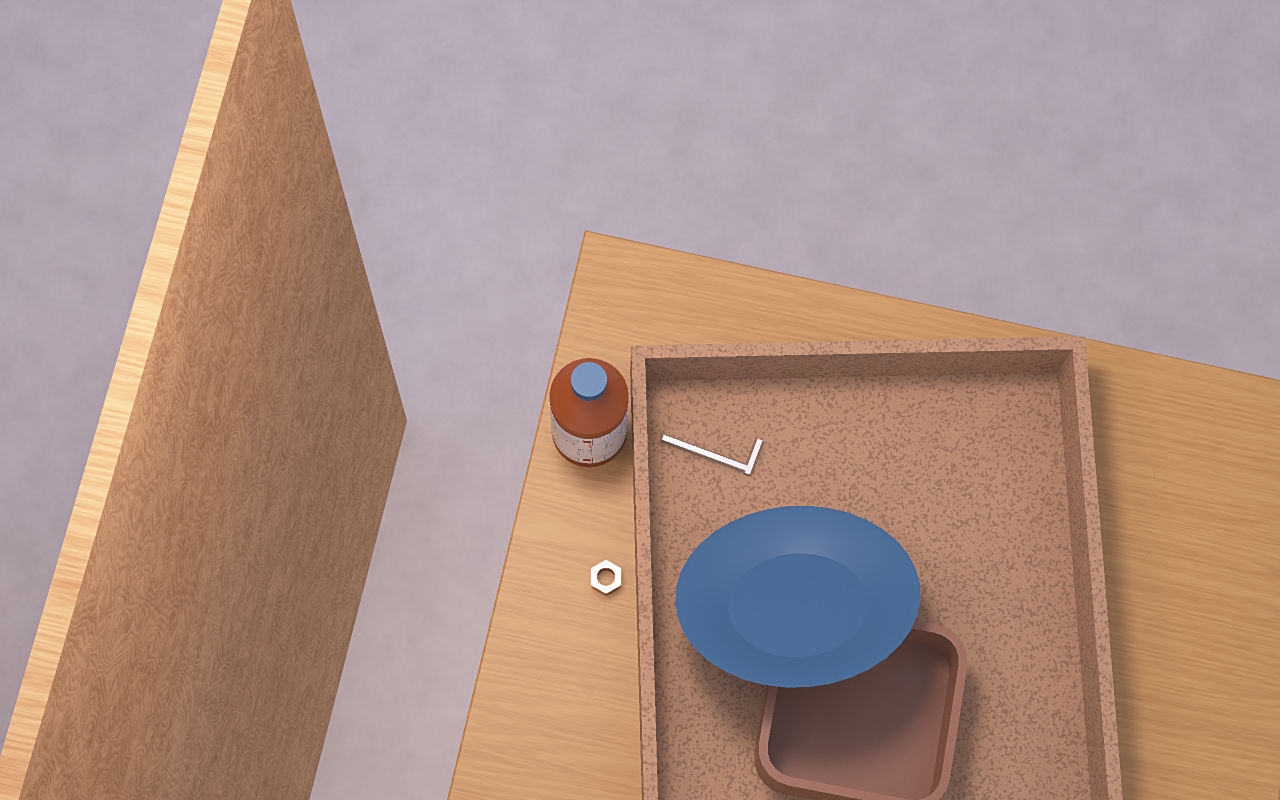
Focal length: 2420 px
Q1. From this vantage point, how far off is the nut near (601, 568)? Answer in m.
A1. 2.13

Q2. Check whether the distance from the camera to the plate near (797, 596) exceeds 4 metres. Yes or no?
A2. No.

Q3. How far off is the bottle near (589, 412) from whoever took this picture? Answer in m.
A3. 2.04

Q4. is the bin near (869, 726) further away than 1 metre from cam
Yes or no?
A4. Yes.

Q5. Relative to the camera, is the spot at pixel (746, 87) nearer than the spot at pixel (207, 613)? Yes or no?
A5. No.

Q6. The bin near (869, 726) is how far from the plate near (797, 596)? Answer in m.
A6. 0.14

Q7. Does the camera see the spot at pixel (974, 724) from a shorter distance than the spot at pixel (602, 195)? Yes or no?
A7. Yes.

